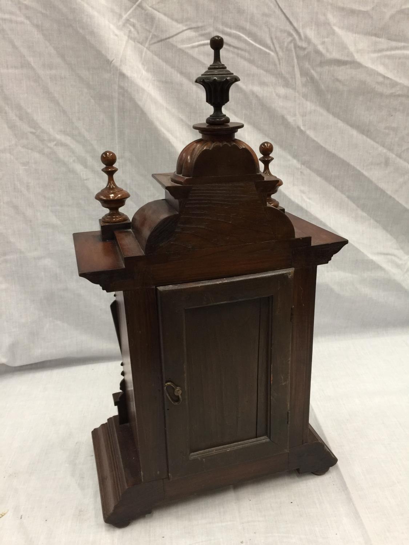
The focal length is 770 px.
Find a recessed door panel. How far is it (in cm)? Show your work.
Pixel: (226, 369)
Edges: (215, 467), (236, 277)
Size in pixels = √((236 − 215)² + (467 − 277)²) = 191 px
Physical size ≈ 20.3 cm
Depth = focal length × physical size / size in pixels = 770 × 20.3 / 191 = 81.8 cm
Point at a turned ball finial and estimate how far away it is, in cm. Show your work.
Pixel: (217, 84)
Edges: (216, 36), (217, 124)
Size in pixels = √((217 − 216)² + (124 − 36)²) = 88 px
Physical size ≈ 8.6 cm
Depth = focal length × physical size / size in pixels = 770 × 8.6 / 88 = 75.2 cm
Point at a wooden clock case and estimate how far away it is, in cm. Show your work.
Pixel: (207, 322)
Edges: (196, 490), (219, 40)
Size in pixels = √((219 − 196)² + (490 − 40)²) = 451 px
Physical size ≈ 47.2 cm
Depth = focal length × physical size / size in pixels = 770 × 47.2 / 451 = 80.6 cm
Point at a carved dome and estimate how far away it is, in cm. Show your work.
Pixel: (216, 157)
Edges: (176, 163), (253, 150)
Size in pixels = √((253 − 176)² + (163 − 150)²) = 78 px
Physical size ≈ 7.6 cm
Depth = focal length × physical size / size in pixels = 770 × 7.6 / 78 = 75.0 cm
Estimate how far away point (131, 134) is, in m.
1.066
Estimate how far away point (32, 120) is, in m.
1.034
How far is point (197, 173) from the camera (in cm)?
74.3
